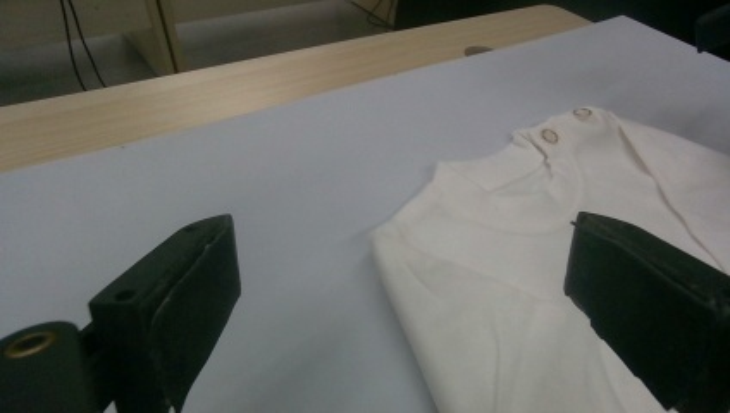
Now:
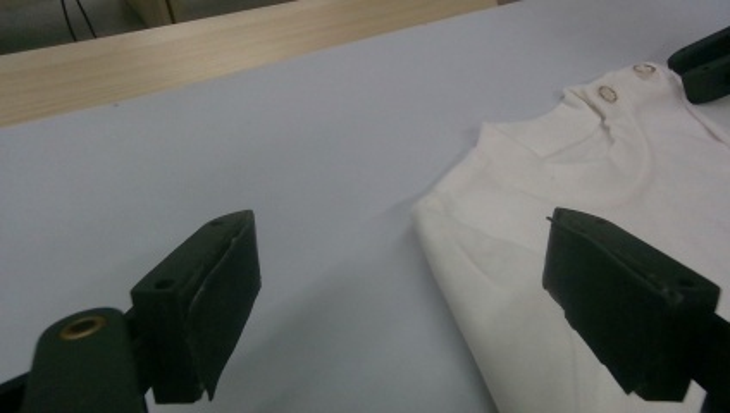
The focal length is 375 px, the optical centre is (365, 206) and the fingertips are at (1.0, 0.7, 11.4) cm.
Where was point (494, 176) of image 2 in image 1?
[446, 207]
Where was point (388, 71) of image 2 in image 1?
[360, 117]
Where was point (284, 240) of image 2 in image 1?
[259, 263]
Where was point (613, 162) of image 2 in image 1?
[551, 195]
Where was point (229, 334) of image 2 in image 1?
[202, 345]
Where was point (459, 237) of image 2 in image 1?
[409, 258]
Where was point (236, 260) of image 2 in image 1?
[210, 267]
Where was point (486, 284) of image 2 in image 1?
[430, 298]
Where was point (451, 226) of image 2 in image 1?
[403, 249]
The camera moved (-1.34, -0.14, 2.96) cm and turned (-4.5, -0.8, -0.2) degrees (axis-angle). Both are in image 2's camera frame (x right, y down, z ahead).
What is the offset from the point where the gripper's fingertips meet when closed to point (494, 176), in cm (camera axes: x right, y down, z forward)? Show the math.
Match in image 1: (446, 207)
Lens distortion: small
With the camera's turn undone = (446, 207) rotated by (4.5, 0.8, 0.2) degrees = (452, 178)
Disparity in x = 452 - 494 = -42 px
Pixels from centre = 452 - 365 = 87 px
Depth = (focal length × move right - pixels from centre × move ahead) / disparity = (375 × (-1.34) - 87 × 2.96) / (-42) = (-502.5 - 257.52) / (-42) = -760.02 / (-42) = 18.1 cm
Right of the camera = (x - centre x) × depth / focal length = (494 - 365) × 18.1 / 375 = 6.2 cm
Down from the camera = (y - centre y) × depth / focal length = (176 - 206) × 18.1 / 375 = -1.4 cm
Offset = (right, down, depth) - fingertips = (6.2, -1.4, 18.1) - (1.0, 0.7, 11.4) = (5.2, -2.1, 6.7) cm
Between the fingers? no
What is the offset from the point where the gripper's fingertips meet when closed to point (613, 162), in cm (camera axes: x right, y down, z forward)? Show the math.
Match in image 1: (551, 195)
Lens distortion: small
With the camera's turn undone = (551, 195) rotated by (4.5, 0.8, 0.2) degrees = (559, 166)
Disparity in x = 559 - 613 = -54 px
Pixels from centre = 559 - 365 = 194 px
Depth = (focal length × move right - pixels from centre × move ahead) / disparity = (375 × (-1.34) - 194 × 2.96) / (-54) = (-502.5 - 574.24) / (-54) = -1076.74 / (-54) = 19.9 cm
Right of the camera ≈ 13.3 cm
Down from the camera ≈ -2.4 cm
Offset = (right, down, depth) - fingertips = (13.3, -2.4, 19.9) - (1.0, 0.7, 11.4) = (12.3, -3.1, 8.5) cm
Between the fingers? no
